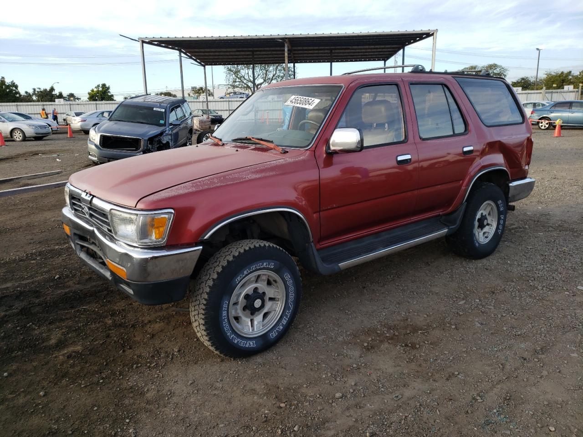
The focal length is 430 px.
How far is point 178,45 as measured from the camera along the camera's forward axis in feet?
59.2

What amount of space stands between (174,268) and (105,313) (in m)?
1.45

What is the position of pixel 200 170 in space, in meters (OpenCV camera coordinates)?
(-0.66, -0.35, 3.12)

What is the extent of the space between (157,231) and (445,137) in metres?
2.98

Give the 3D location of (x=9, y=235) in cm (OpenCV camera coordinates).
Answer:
(-383, 23, 581)

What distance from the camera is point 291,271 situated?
325 cm

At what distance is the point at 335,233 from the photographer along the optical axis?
362 cm

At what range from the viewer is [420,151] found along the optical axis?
3982 mm

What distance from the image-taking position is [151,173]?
3.15 m

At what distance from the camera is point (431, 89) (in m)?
4.29

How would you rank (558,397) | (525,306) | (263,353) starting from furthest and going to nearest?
(525,306)
(263,353)
(558,397)

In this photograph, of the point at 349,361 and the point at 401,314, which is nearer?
the point at 349,361

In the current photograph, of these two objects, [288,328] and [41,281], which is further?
[41,281]

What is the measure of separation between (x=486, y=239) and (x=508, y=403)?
103 inches

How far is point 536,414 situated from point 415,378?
72 centimetres

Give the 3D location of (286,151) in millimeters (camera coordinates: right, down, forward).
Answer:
(-38, -533, 3418)

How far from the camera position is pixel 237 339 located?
10.1 ft

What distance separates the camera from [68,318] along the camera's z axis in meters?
3.66

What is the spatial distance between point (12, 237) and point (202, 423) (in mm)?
4631

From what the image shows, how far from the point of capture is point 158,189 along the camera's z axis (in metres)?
2.83

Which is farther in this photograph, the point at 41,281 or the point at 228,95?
the point at 228,95

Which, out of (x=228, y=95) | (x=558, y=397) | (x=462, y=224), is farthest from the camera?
(x=228, y=95)

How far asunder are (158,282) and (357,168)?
5.95 ft
